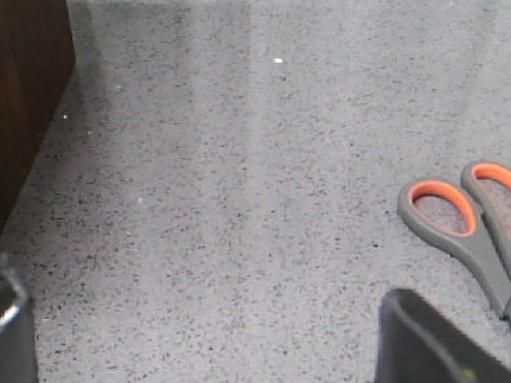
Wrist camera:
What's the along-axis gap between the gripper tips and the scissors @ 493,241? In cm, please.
22.3
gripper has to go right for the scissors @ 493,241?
Yes
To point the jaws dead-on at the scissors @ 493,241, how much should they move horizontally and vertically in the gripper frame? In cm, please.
right: 15.1, down: 10.3
